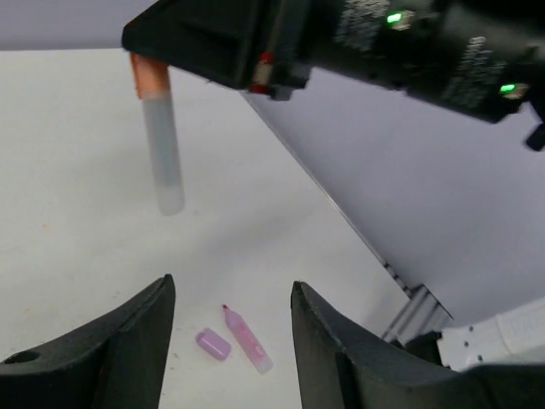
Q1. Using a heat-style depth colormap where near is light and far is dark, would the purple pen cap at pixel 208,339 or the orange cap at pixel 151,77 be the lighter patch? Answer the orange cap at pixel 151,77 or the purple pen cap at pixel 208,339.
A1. the orange cap

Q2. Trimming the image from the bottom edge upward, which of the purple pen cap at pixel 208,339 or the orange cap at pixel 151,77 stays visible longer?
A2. the orange cap

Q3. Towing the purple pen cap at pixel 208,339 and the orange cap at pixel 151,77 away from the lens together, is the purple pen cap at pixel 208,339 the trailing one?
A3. no

